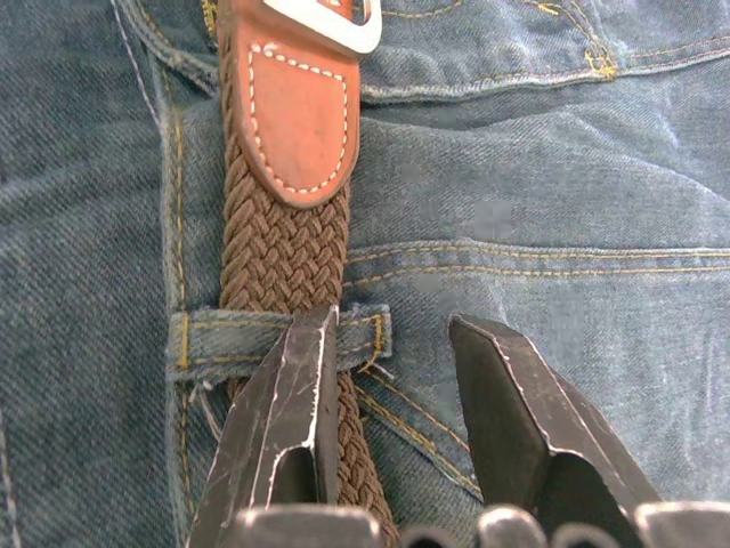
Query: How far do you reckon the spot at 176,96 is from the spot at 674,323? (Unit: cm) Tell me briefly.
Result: Close to 18.9 cm.
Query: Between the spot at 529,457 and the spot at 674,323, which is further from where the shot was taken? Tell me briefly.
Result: The spot at 674,323, by depth.
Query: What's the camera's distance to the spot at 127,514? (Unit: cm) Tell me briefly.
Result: About 8.9 cm.
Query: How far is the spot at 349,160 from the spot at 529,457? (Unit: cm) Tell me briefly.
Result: Estimated: 7.8 cm.
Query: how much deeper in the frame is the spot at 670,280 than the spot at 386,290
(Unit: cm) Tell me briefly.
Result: Approximately 5.8 cm.
